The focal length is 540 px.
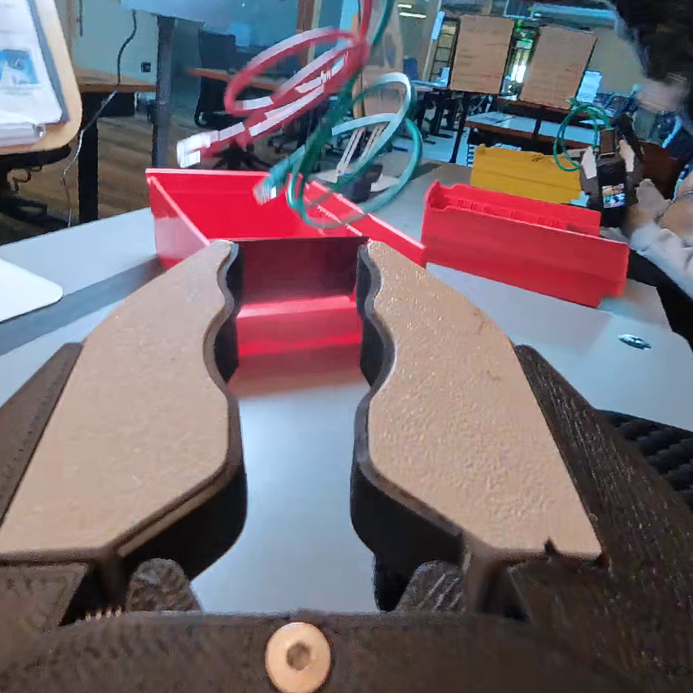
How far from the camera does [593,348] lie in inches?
25.42

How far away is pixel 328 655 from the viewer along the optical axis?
5.4cm

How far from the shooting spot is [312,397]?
18.03 inches

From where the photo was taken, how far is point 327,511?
0.355m

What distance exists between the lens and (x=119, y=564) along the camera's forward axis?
64mm

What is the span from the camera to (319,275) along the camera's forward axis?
51.6 centimetres

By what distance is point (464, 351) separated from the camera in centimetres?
9.5

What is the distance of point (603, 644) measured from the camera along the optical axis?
0.061 metres

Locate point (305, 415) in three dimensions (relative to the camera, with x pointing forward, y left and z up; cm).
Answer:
(43.5, 3.5, -5.1)

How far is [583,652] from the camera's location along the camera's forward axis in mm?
60

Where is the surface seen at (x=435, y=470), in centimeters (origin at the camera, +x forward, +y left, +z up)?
(7.6, -1.1, -1.6)

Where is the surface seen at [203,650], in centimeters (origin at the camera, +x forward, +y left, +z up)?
(5.3, 1.4, -2.8)
